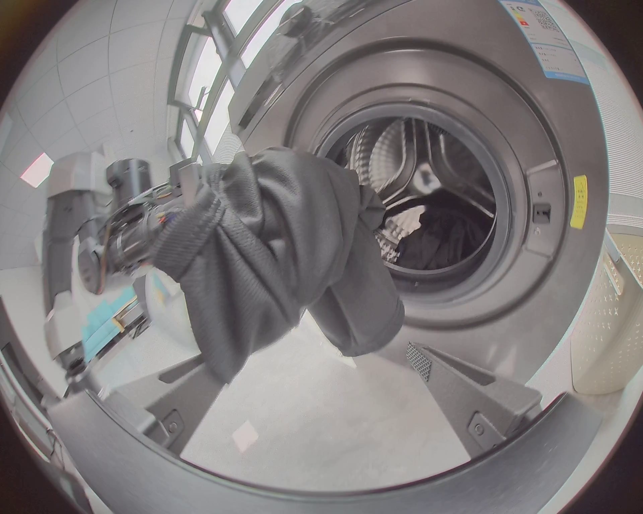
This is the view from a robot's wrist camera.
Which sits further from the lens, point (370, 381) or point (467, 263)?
It's point (370, 381).

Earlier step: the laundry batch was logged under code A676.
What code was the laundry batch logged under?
A676

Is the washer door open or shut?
Open

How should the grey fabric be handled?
Grip firmly, avoid snagging it

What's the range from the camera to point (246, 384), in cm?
It's 57.7 cm away.

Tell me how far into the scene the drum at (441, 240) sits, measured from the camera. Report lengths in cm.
Depth: 32.6 cm.

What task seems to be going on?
Moving laundry at a washing machine

